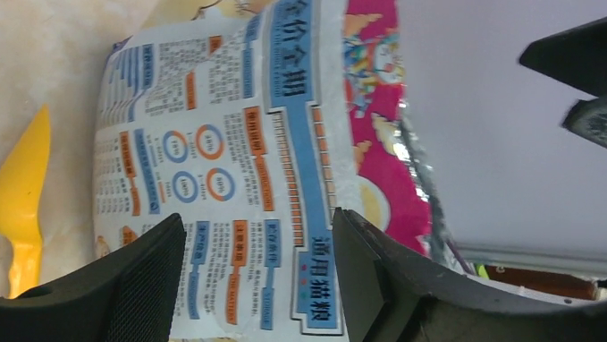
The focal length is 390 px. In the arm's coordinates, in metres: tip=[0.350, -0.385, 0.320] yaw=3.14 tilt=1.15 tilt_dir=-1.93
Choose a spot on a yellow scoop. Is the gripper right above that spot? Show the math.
Yellow scoop: at (12, 192)
Going straight down, the gripper lands at: (77, 226)
Offset right in the picture ~ -0.062 m
Offset up in the picture ~ 0.025 m
Picture right, in the arm's axes = (cos(yaw), sin(yaw)) = (cos(3.14), sin(3.14)) = (-1.000, 0.002)
Picture up, in the arm's axes = (-sin(yaw), cos(yaw)) = (-0.002, -1.000)
Move = offset right * picture right + offset up * picture up = -0.062 * (-1.000, 0.002) + 0.025 * (-0.002, -1.000) = (0.062, -0.025) m
Target = tip + move = (0.350, -0.385) + (0.062, -0.025) = (0.412, -0.410) m
Distance to move = sqrt(0.062**2 + (-0.025)**2) = 0.067 m
Lined up (within 0.02 m)? 0.067 >= 0.02, so no
